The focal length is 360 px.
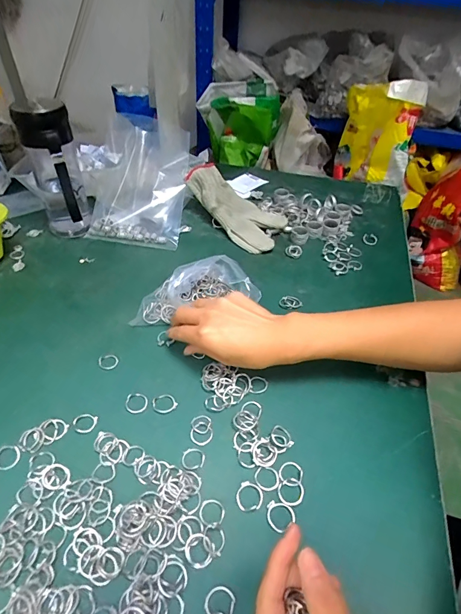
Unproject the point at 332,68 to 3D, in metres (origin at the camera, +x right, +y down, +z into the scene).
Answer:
(0.433, -1.010, 1.542)

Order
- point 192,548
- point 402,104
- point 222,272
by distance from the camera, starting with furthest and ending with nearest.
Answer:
point 402,104 → point 222,272 → point 192,548

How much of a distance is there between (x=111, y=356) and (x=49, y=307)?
0.124 meters

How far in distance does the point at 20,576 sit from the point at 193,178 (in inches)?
20.92

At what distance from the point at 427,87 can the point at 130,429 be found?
1544 millimetres

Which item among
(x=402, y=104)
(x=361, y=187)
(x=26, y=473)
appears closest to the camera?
(x=26, y=473)

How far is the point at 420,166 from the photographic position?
1.604 m

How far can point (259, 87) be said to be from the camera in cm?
151.4

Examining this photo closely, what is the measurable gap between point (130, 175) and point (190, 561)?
1.746 feet

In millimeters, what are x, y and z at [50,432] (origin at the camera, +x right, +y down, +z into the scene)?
(-168, 118, 342)

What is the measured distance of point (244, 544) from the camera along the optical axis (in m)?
0.284

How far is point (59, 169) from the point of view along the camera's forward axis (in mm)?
489

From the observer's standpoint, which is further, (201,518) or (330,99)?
(330,99)

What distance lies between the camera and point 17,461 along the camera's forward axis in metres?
0.323

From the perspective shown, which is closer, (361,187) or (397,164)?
(361,187)

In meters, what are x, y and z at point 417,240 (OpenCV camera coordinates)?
(0.816, -0.289, 1.593)

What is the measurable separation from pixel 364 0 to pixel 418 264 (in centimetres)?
100.8

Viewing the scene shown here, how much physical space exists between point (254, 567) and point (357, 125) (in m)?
1.501

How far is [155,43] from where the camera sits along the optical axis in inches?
22.63

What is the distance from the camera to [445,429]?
1.073 meters

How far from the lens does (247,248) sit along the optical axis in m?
0.561

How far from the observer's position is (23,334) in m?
0.427
